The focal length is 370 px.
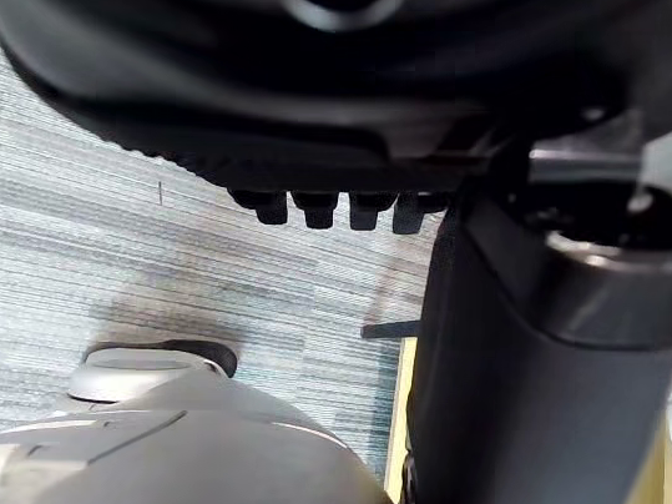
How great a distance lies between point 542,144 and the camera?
0.050m

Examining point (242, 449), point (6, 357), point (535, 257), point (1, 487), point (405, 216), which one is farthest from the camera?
point (6, 357)

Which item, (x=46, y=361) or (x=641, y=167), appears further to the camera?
(x=46, y=361)

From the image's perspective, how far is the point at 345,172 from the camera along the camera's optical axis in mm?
66

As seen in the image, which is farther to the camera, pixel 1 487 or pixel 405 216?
pixel 405 216

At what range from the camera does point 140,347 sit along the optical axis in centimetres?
50.0

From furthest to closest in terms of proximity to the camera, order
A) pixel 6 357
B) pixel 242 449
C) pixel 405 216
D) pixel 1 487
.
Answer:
pixel 6 357
pixel 405 216
pixel 242 449
pixel 1 487

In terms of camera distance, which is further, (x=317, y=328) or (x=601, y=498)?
(x=317, y=328)

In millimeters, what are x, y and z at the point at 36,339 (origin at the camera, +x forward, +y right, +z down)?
(465, -366, 108)

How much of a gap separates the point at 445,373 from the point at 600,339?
0.023 metres

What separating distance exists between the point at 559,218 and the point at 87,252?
1.862ft

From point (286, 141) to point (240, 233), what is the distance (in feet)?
1.708

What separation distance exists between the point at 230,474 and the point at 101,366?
478 mm

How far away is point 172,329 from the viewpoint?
0.514 meters

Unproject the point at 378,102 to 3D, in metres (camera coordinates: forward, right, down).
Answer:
(0.051, 0.006, -0.020)

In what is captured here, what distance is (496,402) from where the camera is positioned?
51 mm

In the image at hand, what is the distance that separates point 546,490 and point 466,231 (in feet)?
0.127

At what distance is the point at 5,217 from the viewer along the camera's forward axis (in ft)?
1.547

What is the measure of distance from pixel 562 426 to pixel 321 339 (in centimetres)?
54.6

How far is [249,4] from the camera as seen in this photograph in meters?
0.044

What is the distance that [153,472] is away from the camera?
3.03 inches

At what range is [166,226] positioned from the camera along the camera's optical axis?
529mm

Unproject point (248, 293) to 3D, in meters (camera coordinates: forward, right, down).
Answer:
(0.552, -0.129, 0.062)
